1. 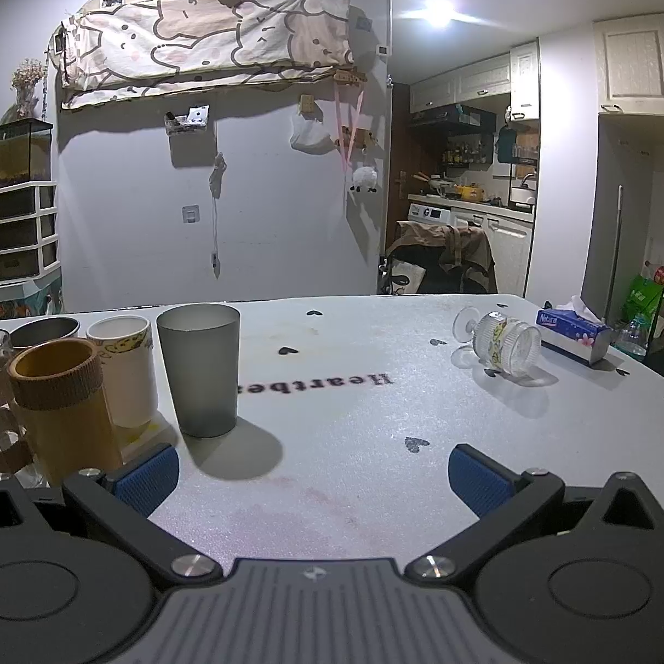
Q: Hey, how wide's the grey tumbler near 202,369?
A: around 0.07 metres
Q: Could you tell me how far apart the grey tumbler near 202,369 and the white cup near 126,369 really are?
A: around 0.07 metres
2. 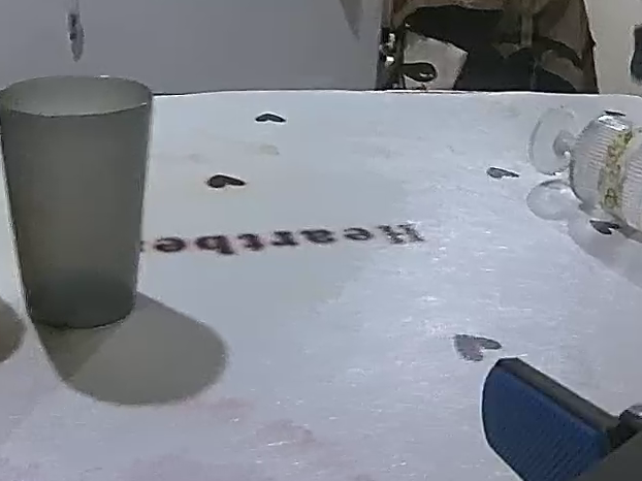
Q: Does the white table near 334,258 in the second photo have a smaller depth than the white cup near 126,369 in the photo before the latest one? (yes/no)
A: no
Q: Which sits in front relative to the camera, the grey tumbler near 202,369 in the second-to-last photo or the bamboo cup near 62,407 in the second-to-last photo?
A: the bamboo cup
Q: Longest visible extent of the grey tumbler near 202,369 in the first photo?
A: around 0.13 metres
